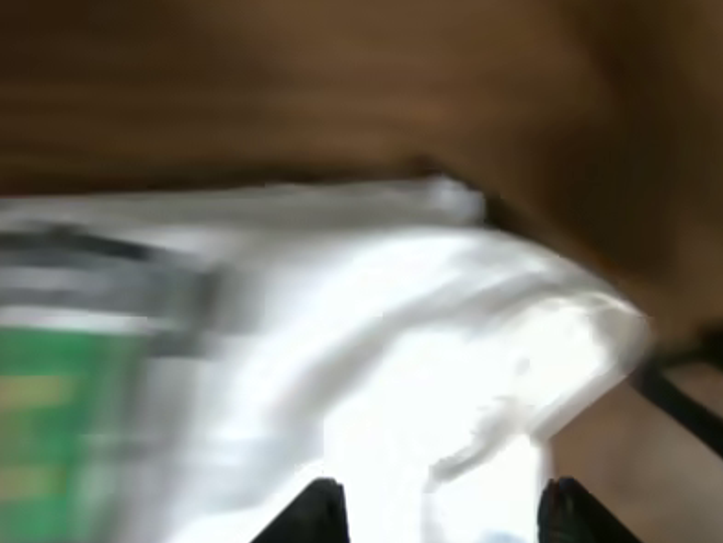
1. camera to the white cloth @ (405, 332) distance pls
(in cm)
26.4cm.
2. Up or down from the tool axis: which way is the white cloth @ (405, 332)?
Down.
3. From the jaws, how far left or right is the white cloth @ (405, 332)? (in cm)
Left by 1.7cm.
